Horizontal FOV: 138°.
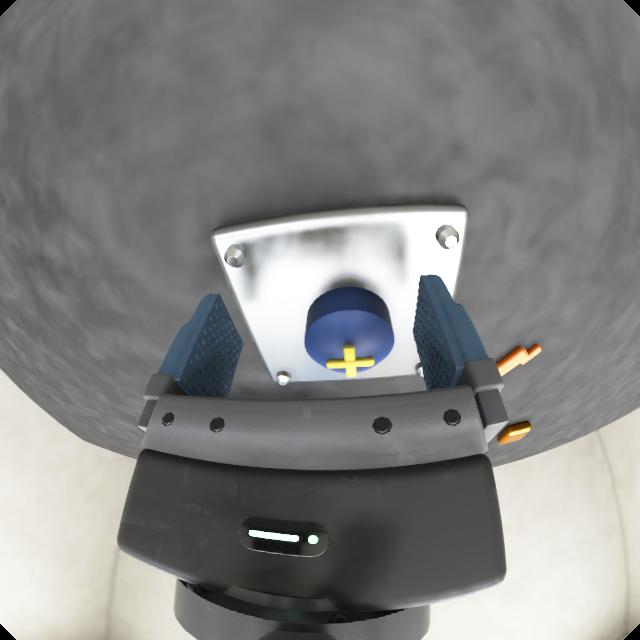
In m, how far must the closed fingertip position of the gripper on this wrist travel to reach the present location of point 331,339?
0.016

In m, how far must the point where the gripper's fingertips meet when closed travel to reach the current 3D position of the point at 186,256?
0.093

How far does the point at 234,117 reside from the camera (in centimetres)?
9.5

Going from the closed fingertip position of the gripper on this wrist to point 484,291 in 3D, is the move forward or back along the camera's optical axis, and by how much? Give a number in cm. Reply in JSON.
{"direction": "forward", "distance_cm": 2.6}

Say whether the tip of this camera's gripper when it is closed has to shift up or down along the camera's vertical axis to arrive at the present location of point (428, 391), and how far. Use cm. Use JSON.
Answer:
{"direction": "down", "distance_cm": 2.2}

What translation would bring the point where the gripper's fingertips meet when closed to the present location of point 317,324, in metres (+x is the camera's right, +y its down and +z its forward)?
(-0.002, 0.006, 0.007)

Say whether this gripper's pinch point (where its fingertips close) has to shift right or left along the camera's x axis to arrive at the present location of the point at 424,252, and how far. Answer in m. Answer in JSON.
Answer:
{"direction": "right", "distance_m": 0.055}

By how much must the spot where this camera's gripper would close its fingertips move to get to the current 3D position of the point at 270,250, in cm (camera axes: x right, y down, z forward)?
(-2.6, -3.3, 0.2)

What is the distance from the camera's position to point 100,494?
5.890 ft

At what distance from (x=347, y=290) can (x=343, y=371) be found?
47 mm

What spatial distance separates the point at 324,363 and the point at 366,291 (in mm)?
47

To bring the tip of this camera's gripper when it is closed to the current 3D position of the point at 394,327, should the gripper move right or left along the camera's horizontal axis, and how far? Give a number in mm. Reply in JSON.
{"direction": "right", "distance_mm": 48}

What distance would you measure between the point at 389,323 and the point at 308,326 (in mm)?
44

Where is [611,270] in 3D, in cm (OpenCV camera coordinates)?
(25.4, -4.3, 12.7)

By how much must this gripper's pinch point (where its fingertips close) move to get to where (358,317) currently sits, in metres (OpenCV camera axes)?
(0.019, 0.002, 0.001)

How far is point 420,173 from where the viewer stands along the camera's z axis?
111mm

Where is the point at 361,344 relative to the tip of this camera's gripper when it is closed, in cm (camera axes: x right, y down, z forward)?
(2.1, 1.6, 0.4)

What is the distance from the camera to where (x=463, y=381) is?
75 mm

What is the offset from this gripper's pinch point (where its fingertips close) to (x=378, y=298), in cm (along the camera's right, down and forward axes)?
(3.3, -0.9, 1.6)

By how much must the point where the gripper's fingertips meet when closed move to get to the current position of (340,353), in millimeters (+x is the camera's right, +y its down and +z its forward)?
(10, 21, 6)
